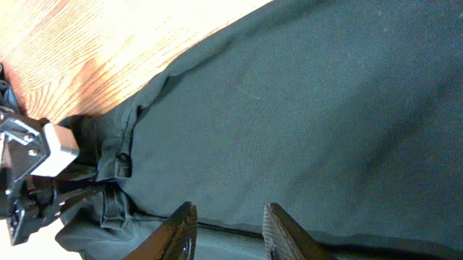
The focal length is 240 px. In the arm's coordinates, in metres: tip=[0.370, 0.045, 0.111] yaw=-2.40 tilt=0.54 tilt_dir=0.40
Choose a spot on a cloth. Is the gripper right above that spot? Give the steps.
Cloth: pixel (304, 108)
Where the gripper would land: (301, 139)
Gap right in the picture ~ 0.000 m
Gap up in the picture ~ 0.026 m
Picture right, in the arm's axes = (cos(yaw), sin(yaw)) = (cos(-2.40), sin(-2.40)) = (-0.737, -0.675)
Picture up, in the arm's axes = (-sin(yaw), cos(yaw)) = (0.675, -0.737)
Move = gap right * picture right + gap up * picture up = 0.000 * (-0.737, -0.675) + 0.026 * (0.675, -0.737) = (0.018, -0.019) m
Target = tip + move = (0.370, 0.045) + (0.018, -0.019) = (0.388, 0.026) m
Distance to move = sqrt(0.018**2 + (-0.019)**2) = 0.026 m
Lined up (within 0.02 m)? 0.026 >= 0.02, so no
